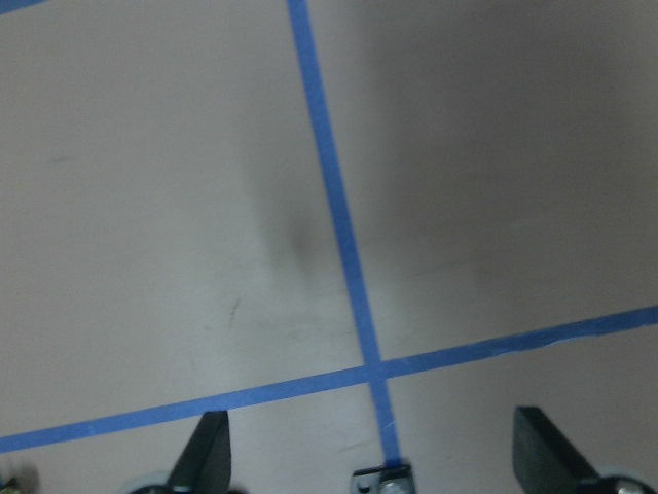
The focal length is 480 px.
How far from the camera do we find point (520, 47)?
252 millimetres

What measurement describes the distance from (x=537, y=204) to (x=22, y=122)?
0.961 ft

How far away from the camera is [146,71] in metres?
0.265

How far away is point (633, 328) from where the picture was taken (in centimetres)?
27.1

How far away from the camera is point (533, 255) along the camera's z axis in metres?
0.268

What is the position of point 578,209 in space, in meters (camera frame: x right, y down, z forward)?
(0.132, -0.020, 0.263)

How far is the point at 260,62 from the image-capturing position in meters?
0.261

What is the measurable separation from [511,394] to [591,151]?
0.470ft

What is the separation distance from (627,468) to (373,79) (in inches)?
10.64

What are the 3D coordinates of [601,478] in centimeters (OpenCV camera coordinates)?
(5.7, 5.0, 10.3)

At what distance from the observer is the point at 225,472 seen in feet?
0.440

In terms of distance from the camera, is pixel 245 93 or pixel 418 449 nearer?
pixel 245 93

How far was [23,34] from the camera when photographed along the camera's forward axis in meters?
0.266

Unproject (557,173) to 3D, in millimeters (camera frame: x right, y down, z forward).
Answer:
(120, -39, 261)

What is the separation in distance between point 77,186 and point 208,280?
92 mm

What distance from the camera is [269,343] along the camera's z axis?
0.930 ft

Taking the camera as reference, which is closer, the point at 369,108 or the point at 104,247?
the point at 369,108

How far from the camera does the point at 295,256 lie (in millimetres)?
275

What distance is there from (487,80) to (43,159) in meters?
0.252

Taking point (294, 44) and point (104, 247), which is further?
point (104, 247)

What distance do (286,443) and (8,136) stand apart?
241 millimetres
